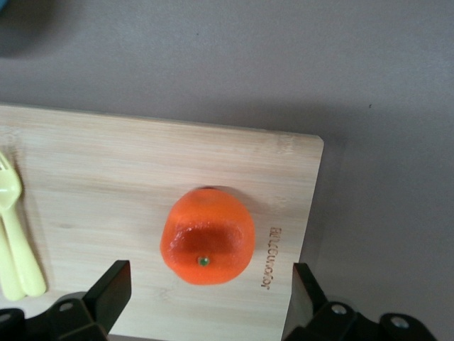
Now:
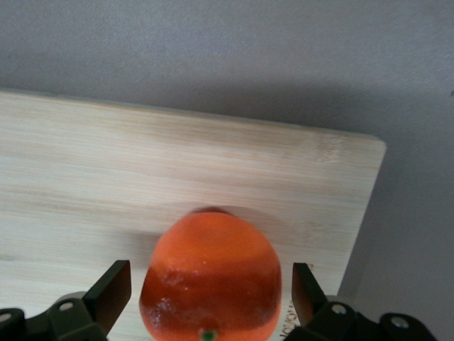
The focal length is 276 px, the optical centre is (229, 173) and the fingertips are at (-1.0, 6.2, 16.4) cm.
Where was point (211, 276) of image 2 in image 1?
[205, 224]
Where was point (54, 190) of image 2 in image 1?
[101, 177]
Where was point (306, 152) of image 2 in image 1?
[270, 147]
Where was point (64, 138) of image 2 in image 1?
[109, 141]
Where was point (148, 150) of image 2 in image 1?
[164, 148]
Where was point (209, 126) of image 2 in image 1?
[204, 131]
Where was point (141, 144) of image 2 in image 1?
[160, 144]
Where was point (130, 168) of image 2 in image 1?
[152, 160]
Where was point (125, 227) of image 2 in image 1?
[149, 202]
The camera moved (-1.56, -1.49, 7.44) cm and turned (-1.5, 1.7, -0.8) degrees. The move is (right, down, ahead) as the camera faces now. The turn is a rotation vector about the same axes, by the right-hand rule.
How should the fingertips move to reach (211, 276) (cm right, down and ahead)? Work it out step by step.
Same point in image 1: (205, 224)
Lens distortion: small
Corrected for the turn = (205, 224) rotated by (1.5, -1.7, 0.8) degrees = (196, 216)
Disparity in y = 216 - 276 = -60 px
Pixels from centre = 216 - 173 = 43 px
Depth = (focal length * move down - pixels from centre * move ahead) / disparity = (276 * (-1.49) - 43 * 7.44) / (-60) = (-411.24 - 319.92) / (-60) = -731.16 / (-60) = 12.2 cm
Right of the camera = (x - centre x) * depth / focal length = (211 - 229) * 12.2 / 276 = -0.8 cm
Down from the camera = (y - centre y) * depth / focal length = (276 - 173) * 12.2 / 276 = 4.6 cm
From the fingertips = (right, down, depth) - fingertips = (-0.8, 4.6, 12.2) - (-1.0, 6.2, 16.4) = (0.2, -1.6, -4.2) cm
Between the fingers? no
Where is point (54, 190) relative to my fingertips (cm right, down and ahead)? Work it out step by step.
Same point in image 1: (101, 177)
Lens distortion: small
Corrected for the turn = (101, 177) rotated by (1.5, -1.7, 0.8) degrees = (91, 168)
Disparity in x = 91 - 54 = 37 px
Pixels from centre = 91 - 229 = -138 px
Depth = (focal length * move right - pixels from centre * move ahead) / disparity = (276 * (-1.56) - (-138) * 7.44) / 37 = (-430.56 - (-1026.72)) / 37 = 596.16 / 37 = 16.1 cm
Right of the camera = (x - centre x) * depth / focal length = (54 - 229) * 16.1 / 276 = -10.2 cm
Down from the camera = (y - centre y) * depth / focal length = (190 - 173) * 16.1 / 276 = 1.0 cm
From the fingertips = (right, down, depth) - fingertips = (-10.2, 1.0, 16.1) - (-1.0, 6.2, 16.4) = (-9.2, -5.2, -0.3) cm
Between the fingers? no
